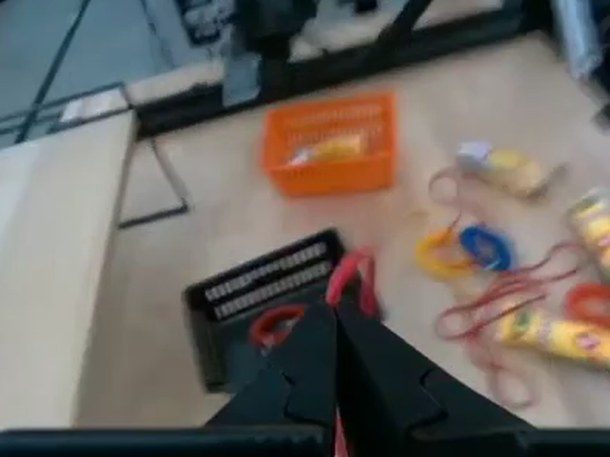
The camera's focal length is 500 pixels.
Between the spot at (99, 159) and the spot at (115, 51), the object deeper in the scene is the spot at (115, 51).
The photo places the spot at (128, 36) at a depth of 2893 mm.
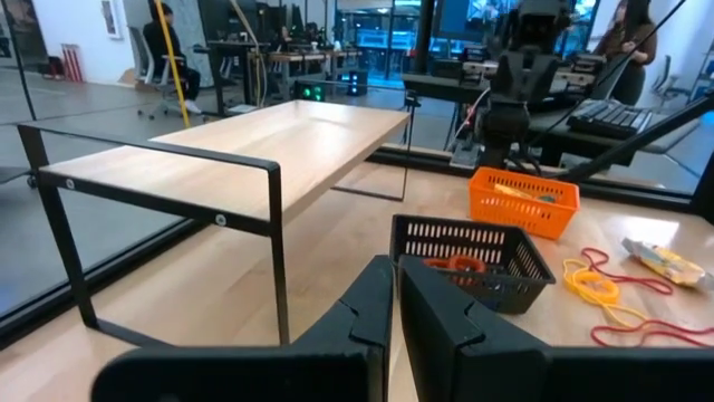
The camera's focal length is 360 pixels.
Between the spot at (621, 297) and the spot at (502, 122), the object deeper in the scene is the spot at (502, 122).
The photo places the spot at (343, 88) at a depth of 3906 mm.
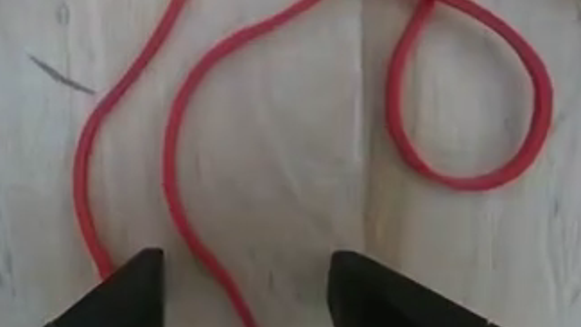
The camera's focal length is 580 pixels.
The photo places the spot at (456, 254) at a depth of 109 mm.
